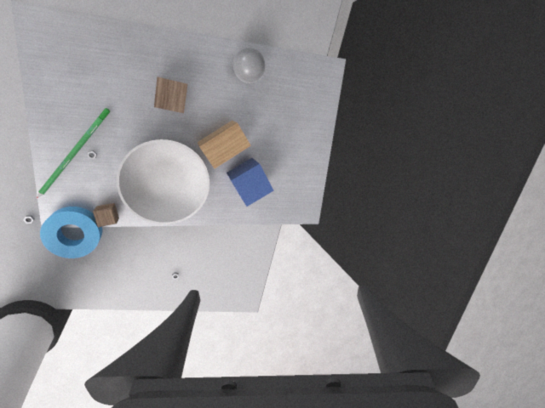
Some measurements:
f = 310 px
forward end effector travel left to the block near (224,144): 11 in
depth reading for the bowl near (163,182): 17 in
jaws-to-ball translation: 1 in to the left; 3 in up; 12 in forward
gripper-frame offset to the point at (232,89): 2 in to the left; 1 in up; 13 in forward
